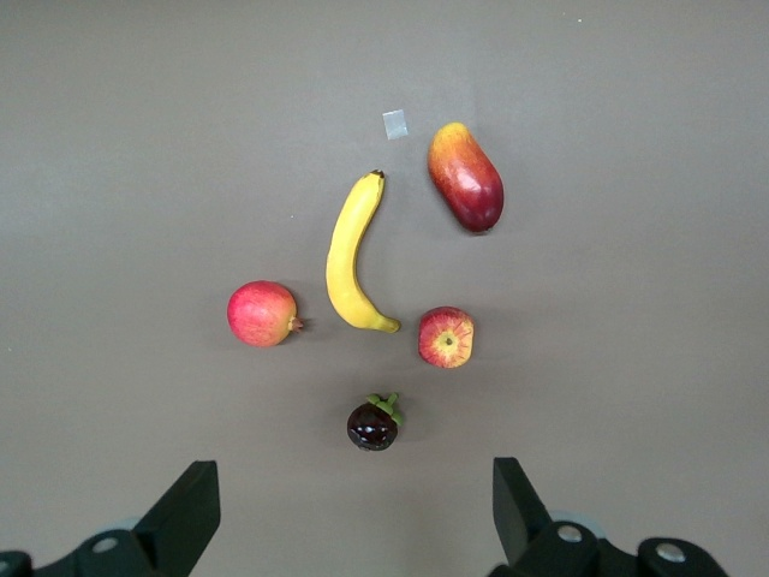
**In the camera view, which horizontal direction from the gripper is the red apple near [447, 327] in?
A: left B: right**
B

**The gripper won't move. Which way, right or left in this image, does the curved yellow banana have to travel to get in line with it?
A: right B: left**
A

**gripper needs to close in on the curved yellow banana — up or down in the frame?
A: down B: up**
B

